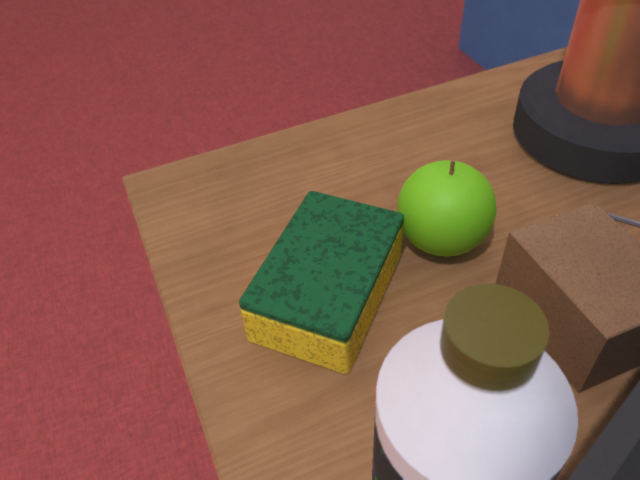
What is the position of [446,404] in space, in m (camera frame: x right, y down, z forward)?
(0.039, 0.051, 0.183)

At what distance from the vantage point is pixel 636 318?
28.4 cm

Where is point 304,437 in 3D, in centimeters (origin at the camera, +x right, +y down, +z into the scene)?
(-0.8, 10.1, 30.4)

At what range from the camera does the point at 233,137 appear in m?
1.751

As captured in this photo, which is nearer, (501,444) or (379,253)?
(501,444)

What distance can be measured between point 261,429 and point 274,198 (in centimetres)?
17.7

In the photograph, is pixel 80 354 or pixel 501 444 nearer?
pixel 501 444

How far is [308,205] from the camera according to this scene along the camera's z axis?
369 mm

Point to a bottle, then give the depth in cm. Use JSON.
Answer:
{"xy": [474, 395], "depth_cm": 17.8}

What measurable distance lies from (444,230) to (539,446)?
18.0 cm

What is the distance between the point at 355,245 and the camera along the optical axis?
1.129ft

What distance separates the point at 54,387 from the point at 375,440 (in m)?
1.139

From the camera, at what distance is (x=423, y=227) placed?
35.4 cm

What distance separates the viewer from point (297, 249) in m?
0.344

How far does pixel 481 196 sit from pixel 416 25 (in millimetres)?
1996

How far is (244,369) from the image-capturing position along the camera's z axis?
33.3 cm

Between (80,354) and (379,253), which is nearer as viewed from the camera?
(379,253)

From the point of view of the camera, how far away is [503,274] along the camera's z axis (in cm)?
34.8
